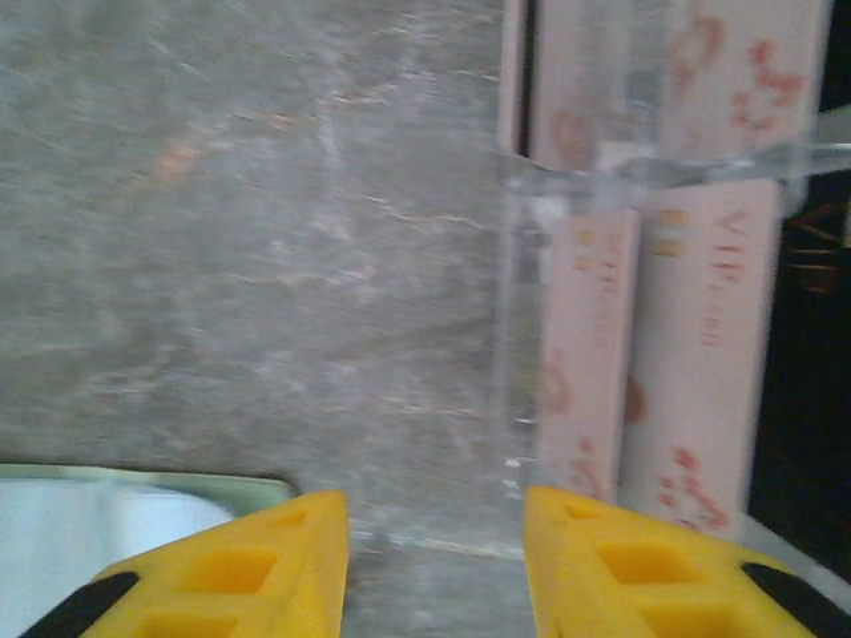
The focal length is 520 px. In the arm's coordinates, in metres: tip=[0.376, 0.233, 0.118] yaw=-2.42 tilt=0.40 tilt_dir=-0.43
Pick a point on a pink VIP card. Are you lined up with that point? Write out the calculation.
Pink VIP card: pixel (708, 258)
Going straight down, the gripper lands at: (477, 386)
Offset right in the picture ≈ 0.058 m
Offset up in the picture ≈ 0.045 m
Picture right, in the arm's axes = (cos(yaw), sin(yaw)) = (cos(-2.42), sin(-2.42)) = (-0.751, -0.661)
Picture up, in the arm's axes = (-sin(yaw), cos(yaw)) = (0.661, -0.751)
Move = offset right × picture right + offset up × picture up = 0.058 × (-0.751, -0.661) + 0.045 × (0.661, -0.751) = (-0.014, -0.072) m
New position = tip + move = (0.376, 0.233) + (-0.014, -0.072) = (0.362, 0.161) m
Length of the move = √((-0.014)² + (-0.072)²) = 0.073 m
Lined up (within 0.02 m)? 0.073 ≥ 0.02, so no
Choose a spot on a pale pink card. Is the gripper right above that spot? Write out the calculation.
Pale pink card: pixel (746, 56)
Going straight down, the gripper lands at: (477, 386)
Offset right in the picture ≈ 0.064 m
Offset up in the picture ≈ 0.089 m
Picture right, in the arm's axes = (cos(yaw), sin(yaw)) = (cos(-2.42), sin(-2.42)) = (-0.751, -0.661)
Picture up, in the arm's axes = (-sin(yaw), cos(yaw)) = (0.661, -0.751)
Move = offset right × picture right + offset up × picture up = 0.064 × (-0.751, -0.661) + 0.089 × (0.661, -0.751) = (0.011, -0.109) m
New position = tip + move = (0.376, 0.233) + (0.011, -0.109) = (0.387, 0.124) m
Length of the move = √(0.011² + (-0.109)²) = 0.110 m
Lined up (within 0.02 m)? 0.110 ≥ 0.02, so no
